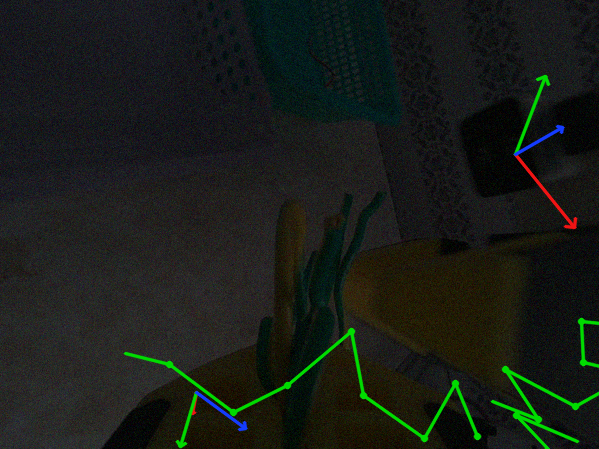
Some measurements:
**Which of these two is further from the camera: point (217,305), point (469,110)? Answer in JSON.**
{"value": "point (469,110)"}

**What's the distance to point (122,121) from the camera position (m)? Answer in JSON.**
{"value_m": 0.298}

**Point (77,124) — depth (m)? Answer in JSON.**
{"value_m": 0.271}

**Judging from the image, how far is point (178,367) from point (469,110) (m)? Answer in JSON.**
{"value_m": 0.626}

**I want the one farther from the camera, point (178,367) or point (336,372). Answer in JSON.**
{"value": "point (178,367)"}

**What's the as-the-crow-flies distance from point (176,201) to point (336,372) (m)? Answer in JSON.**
{"value_m": 0.284}

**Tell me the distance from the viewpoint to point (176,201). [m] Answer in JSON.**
{"value_m": 0.328}

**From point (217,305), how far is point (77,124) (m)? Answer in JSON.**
{"value_m": 0.188}

